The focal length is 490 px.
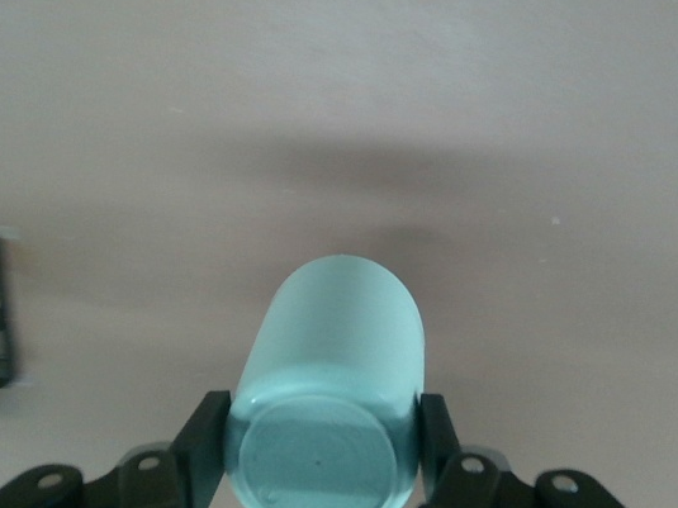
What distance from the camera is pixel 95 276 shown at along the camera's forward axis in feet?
1.286

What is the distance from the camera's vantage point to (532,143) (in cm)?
33.2

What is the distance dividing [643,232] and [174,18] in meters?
0.361

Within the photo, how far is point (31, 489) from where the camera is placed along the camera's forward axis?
4.18 inches

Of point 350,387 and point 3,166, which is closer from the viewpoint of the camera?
point 350,387

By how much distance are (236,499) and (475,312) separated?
0.277 m

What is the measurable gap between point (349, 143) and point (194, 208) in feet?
0.409

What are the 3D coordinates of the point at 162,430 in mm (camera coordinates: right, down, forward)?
(-152, 152, 433)

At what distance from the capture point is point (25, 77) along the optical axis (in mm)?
347

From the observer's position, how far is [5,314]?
16.06 inches

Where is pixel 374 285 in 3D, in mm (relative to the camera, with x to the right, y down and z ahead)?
(14, 12, 190)

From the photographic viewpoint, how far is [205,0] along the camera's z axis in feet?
1.053

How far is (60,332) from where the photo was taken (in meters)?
0.411

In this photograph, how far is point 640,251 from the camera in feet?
1.145

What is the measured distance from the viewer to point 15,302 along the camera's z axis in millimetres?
405

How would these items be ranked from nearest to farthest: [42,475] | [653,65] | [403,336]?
[42,475]
[403,336]
[653,65]

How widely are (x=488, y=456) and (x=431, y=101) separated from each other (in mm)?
263

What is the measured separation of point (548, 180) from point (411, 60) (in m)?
0.128

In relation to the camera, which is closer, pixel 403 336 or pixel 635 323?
pixel 403 336

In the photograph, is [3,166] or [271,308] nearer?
[271,308]

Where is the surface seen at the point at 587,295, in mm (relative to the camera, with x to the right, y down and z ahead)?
(188, 32, 363)

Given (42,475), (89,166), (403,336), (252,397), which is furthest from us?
(89,166)

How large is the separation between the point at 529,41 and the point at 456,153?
3.39 inches
